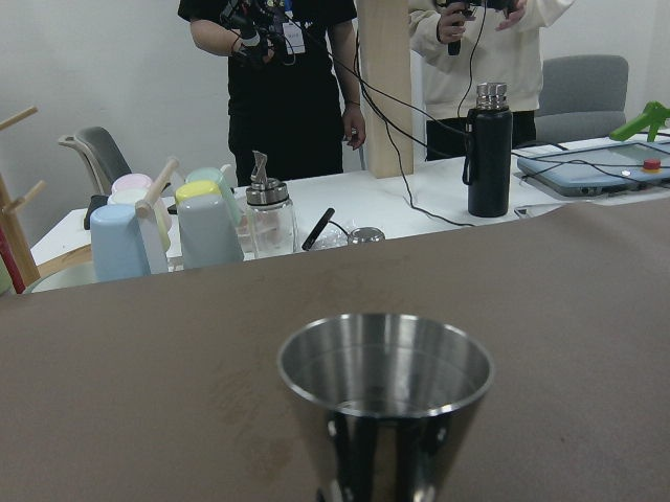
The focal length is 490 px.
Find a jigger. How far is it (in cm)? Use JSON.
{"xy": [389, 387], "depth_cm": 22.3}
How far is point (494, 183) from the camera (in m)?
0.844
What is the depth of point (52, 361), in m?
0.401
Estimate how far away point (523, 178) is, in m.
1.045
